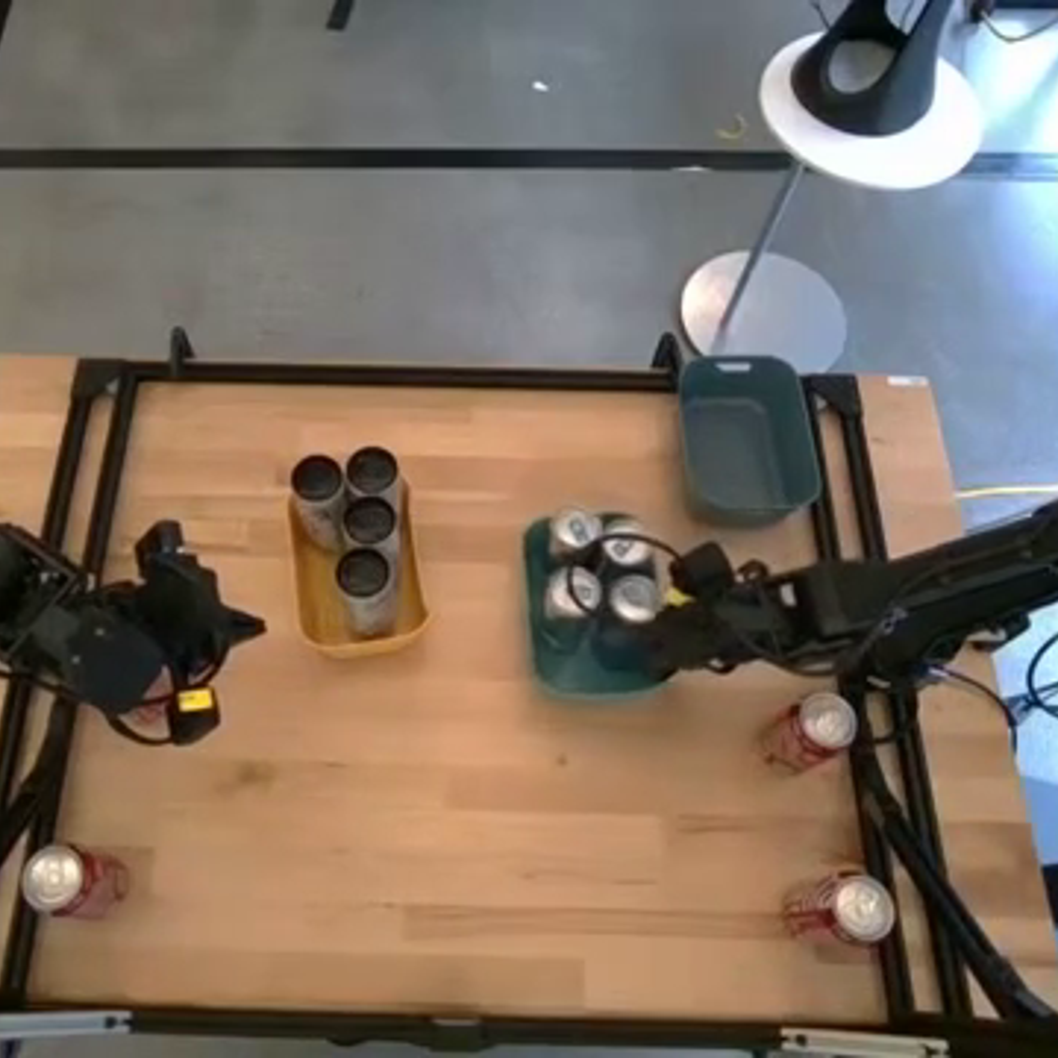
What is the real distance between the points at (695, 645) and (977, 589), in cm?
22.6
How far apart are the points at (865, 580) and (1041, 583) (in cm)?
15.8
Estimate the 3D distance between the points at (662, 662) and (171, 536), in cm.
48.1
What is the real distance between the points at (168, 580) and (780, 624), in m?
0.51
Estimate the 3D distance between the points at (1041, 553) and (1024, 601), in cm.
12.1
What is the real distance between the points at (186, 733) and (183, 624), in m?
0.09
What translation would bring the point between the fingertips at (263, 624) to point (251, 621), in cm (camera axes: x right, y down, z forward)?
-0.7, -0.4, -1.6
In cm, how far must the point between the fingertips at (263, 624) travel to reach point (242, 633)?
3.3
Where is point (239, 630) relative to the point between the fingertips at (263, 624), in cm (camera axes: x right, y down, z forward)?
-1.4, 0.2, -3.2
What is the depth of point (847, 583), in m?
0.79
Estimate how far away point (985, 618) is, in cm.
84.1
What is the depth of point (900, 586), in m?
0.77
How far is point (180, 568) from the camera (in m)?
0.71
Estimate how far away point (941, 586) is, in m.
0.75
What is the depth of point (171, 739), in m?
0.74
